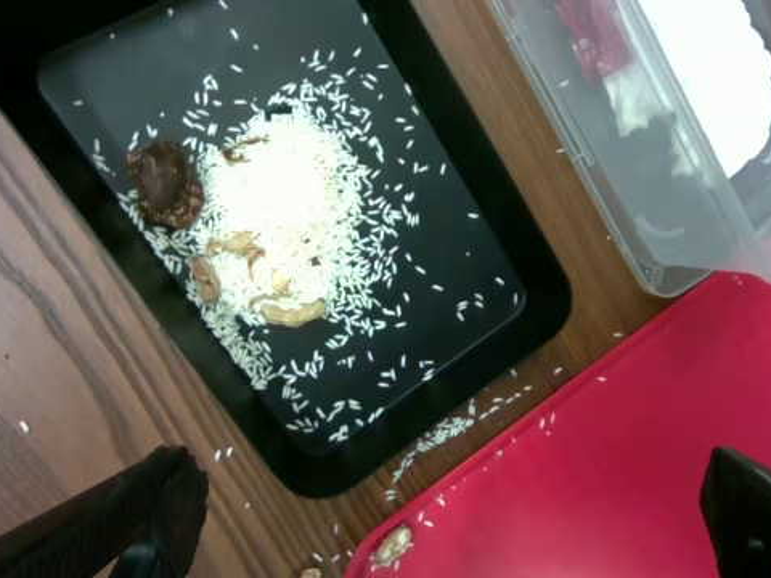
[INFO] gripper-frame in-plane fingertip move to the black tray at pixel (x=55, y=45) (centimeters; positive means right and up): [-19.3, 6.9]
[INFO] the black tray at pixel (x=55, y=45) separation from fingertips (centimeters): 29.1
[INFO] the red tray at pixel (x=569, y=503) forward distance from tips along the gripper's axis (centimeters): 17.9
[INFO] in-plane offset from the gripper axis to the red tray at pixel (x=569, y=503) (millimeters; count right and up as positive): [78, -209]
